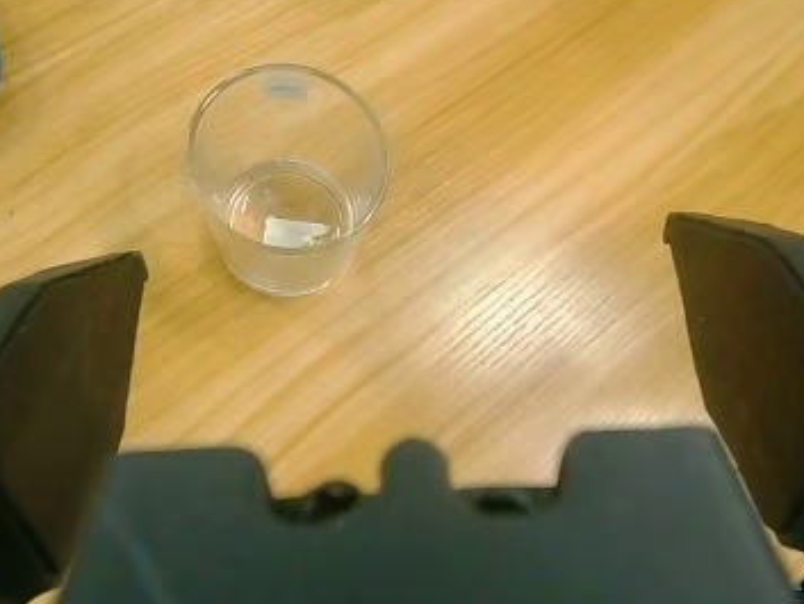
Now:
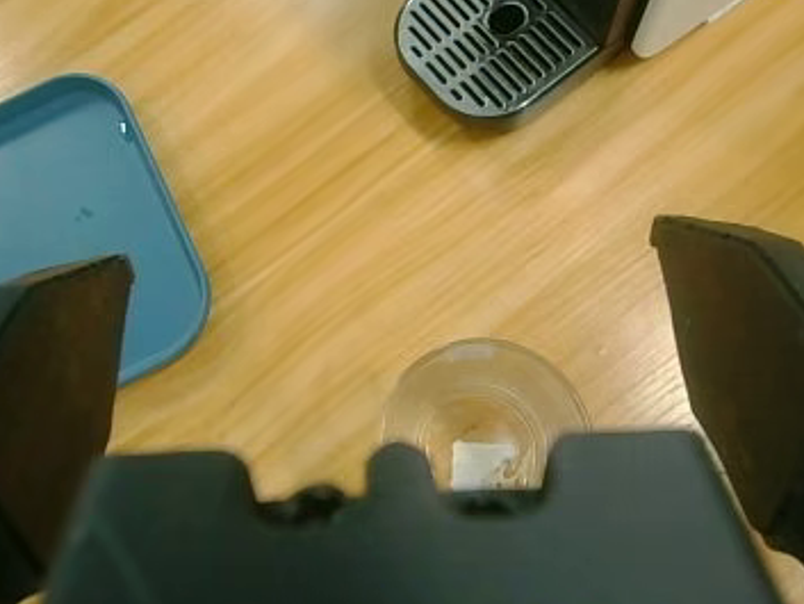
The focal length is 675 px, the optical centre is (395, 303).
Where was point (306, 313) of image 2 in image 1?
[111, 97]
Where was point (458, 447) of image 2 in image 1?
[272, 222]
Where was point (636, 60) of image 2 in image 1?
out of view
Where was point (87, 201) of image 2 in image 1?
out of view
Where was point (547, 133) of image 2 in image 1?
out of view
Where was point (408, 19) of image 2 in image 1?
out of view
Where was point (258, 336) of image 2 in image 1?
[56, 116]
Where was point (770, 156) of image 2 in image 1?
[552, 3]
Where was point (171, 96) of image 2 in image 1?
out of view
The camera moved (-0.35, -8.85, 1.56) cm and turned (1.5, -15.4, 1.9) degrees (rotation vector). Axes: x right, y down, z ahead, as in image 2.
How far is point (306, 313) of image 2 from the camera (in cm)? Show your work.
In image 1: (111, 97)
Lens distortion: small
Corrected for the turn = (111, 97) rotated by (-1.5, 15.4, -1.9) degrees = (303, 136)
Parallax in y = 136 - 313 = -177 px
Pixels from centre = 136 - 303 = -167 px
Depth = (focal length * move down - pixels from centre * move ahead) / parallax = (675 * (-8.85) - (-167) * 1.56) / (-177) = (-5973.75 - (-260.52)) / (-177) = -5713.23 / (-177) = 32.3 cm
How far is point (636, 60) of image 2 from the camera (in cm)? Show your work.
In image 1: out of view, so can't triangulate
Estimated depth ~ 34.3 cm
